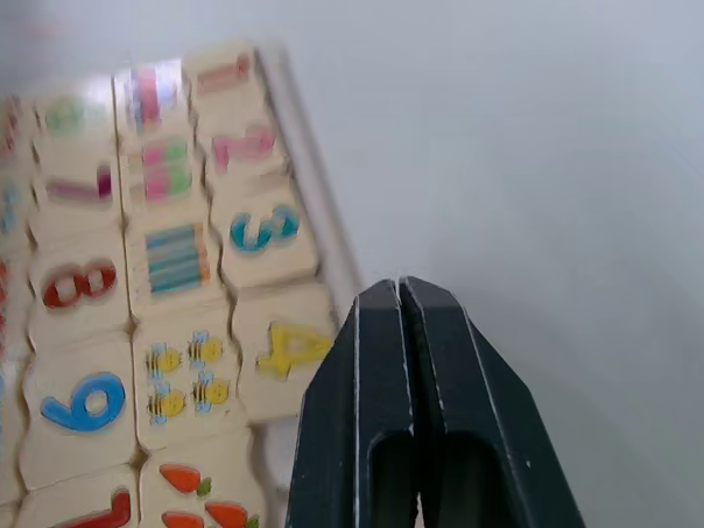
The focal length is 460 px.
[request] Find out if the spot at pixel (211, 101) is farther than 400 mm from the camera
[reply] No
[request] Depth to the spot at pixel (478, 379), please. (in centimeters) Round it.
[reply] 6 cm
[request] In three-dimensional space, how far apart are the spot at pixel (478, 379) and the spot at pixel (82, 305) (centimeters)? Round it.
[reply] 12 cm
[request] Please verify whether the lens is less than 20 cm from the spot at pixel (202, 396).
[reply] Yes
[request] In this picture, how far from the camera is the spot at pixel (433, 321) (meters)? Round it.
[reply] 0.07 m
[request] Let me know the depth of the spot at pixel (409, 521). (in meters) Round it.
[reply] 0.06 m
